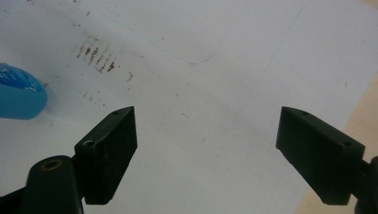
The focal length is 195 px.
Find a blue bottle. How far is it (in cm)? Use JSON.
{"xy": [21, 93], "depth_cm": 20.9}
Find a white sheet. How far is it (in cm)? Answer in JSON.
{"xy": [214, 57], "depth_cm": 27.0}
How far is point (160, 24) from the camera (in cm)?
28.2
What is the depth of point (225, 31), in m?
0.27
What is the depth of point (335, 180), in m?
0.07
